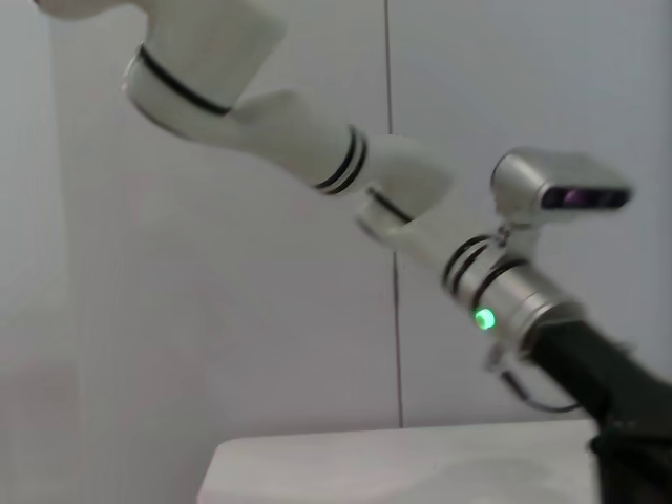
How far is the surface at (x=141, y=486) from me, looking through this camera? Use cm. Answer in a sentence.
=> The camera sees the surface at (x=141, y=486) at a depth of 76.5 centimetres.
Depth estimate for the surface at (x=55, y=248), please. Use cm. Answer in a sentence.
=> From where the picture was taken, the surface at (x=55, y=248) is about 121.0 centimetres away.
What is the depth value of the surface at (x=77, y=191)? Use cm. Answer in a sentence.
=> Seen from the camera, the surface at (x=77, y=191) lies at a depth of 71.9 centimetres.
